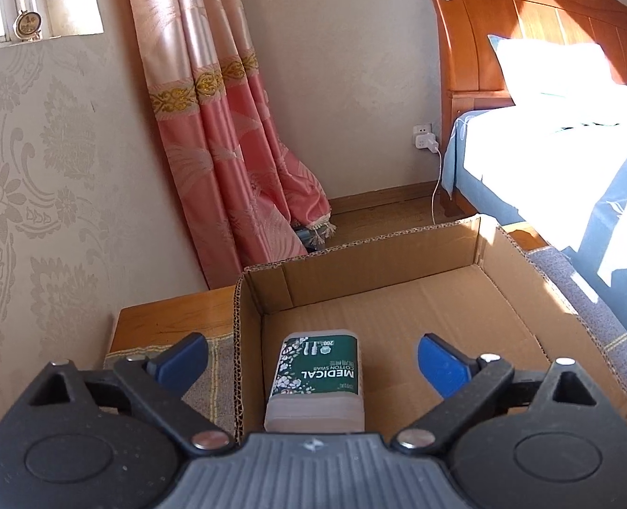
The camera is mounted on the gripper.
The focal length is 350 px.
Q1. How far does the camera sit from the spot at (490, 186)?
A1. I'd say 100.6 centimetres.

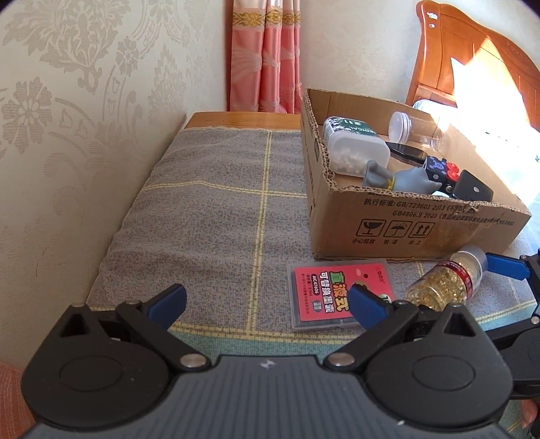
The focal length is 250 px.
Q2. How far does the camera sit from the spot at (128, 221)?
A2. I'd say 22.5 centimetres.

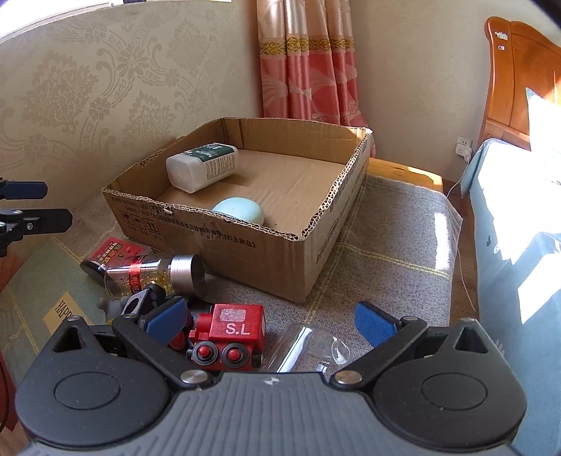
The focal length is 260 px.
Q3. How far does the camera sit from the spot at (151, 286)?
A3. I'd say 18.6 centimetres.

